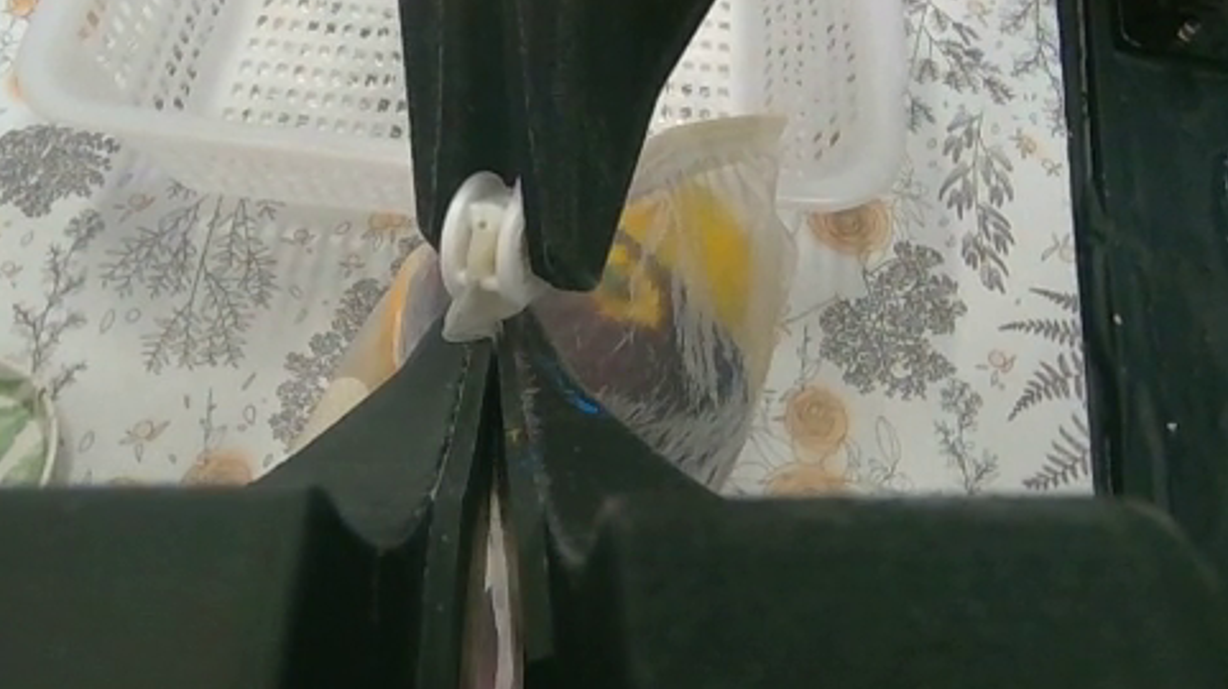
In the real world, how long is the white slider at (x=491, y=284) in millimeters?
about 19 mm

